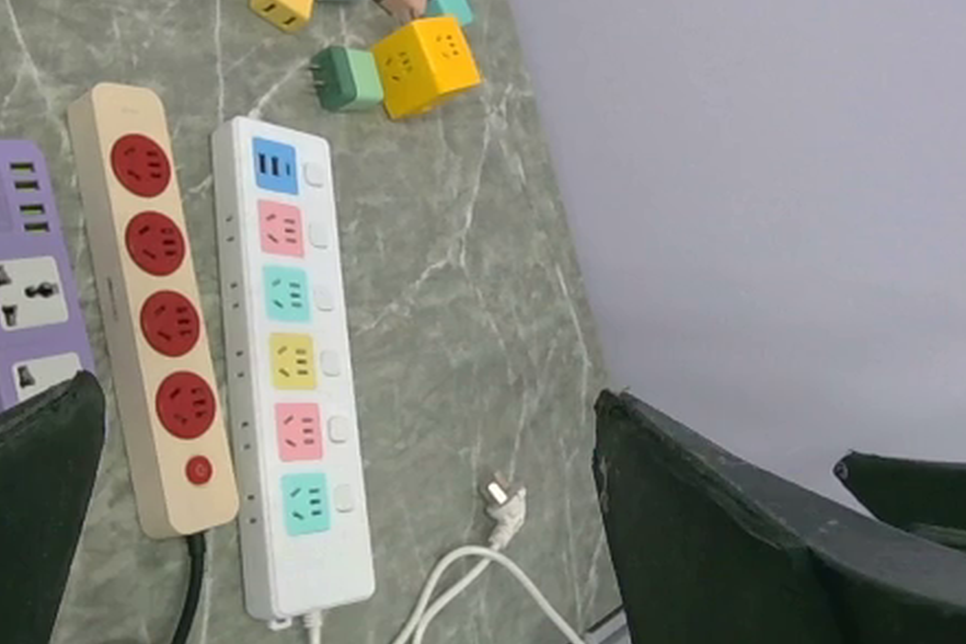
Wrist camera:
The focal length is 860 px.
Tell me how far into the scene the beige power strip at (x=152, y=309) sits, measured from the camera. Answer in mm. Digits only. 455
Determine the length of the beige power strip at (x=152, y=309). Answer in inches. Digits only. 10
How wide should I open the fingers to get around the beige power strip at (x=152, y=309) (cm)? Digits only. 5
